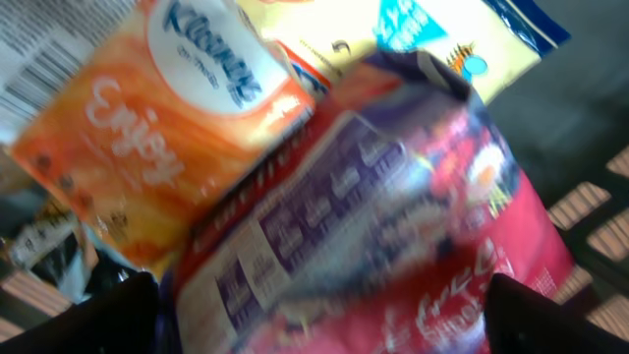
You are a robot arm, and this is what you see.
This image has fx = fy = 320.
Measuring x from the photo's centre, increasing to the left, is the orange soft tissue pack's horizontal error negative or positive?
positive
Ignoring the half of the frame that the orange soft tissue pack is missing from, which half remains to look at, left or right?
left
